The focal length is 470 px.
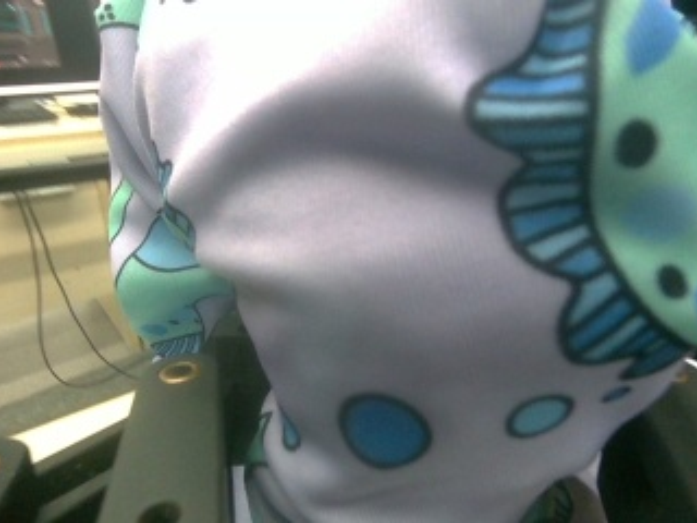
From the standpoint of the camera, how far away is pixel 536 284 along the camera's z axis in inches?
2.09

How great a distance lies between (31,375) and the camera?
4.145 ft

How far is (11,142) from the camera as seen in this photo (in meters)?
1.093

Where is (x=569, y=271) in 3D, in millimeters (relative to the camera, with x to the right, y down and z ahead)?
(25, 1, 53)

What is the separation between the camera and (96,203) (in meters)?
1.325

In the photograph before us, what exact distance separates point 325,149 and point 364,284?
16mm

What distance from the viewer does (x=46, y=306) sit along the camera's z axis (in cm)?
129.8

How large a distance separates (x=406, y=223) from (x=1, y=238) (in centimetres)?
144.2

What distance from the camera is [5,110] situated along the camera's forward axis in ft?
4.257

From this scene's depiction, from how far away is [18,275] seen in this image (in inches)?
48.58

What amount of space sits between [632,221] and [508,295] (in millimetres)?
16

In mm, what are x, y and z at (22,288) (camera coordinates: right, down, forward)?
(-865, 73, 1249)

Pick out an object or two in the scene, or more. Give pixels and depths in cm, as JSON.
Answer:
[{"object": "cloth", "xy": [377, 219], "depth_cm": 5.3}]

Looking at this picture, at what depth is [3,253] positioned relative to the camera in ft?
3.938

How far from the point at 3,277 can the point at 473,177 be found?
4.831 feet
